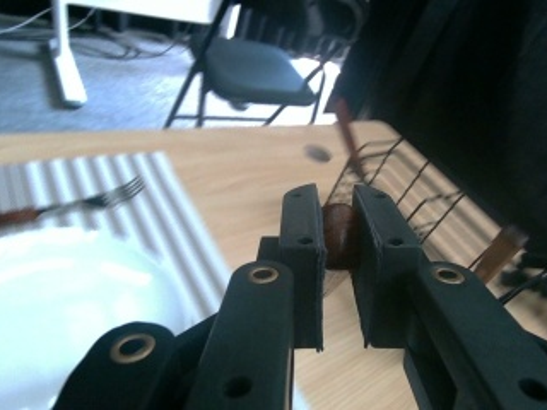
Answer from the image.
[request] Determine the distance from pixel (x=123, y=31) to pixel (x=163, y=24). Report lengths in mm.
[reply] Approximately 213 mm.
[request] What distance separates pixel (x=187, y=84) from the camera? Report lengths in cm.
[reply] Approximately 119.9 cm.
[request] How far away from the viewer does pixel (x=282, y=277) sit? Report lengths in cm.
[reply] Approximately 7.0 cm.
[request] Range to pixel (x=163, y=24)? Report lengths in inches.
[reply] Approximately 83.7 in.
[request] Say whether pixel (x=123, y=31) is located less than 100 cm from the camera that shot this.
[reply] Nope.
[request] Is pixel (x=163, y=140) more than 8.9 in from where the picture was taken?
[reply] Yep.
